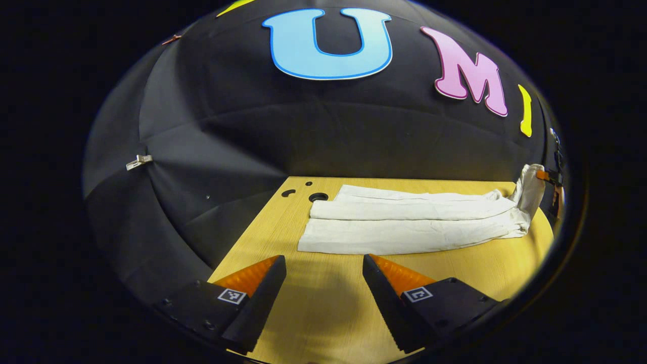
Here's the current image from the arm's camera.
What's the distance between the white trousers @ 405,222 and the spot at pixel 284,238?
a. 25.9 cm b. 36.3 cm
a.
What is the depth value of the white trousers @ 405,222?
a. 47.8 cm b. 31.4 cm
b.
How much further from the lens than the spot at pixel 407,257 is the spot at pixel 324,99?
a. 10.9 cm b. 19.3 cm
a.
